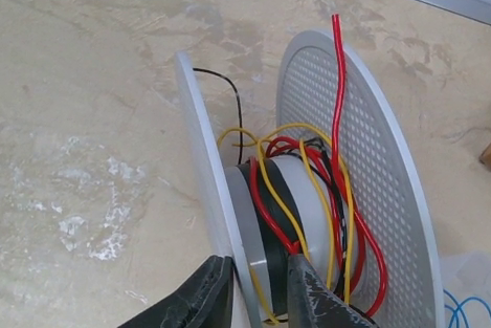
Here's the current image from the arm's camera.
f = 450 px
The gap from the gripper tips to the upright spool at column 356, row 175 is around 6 cm.
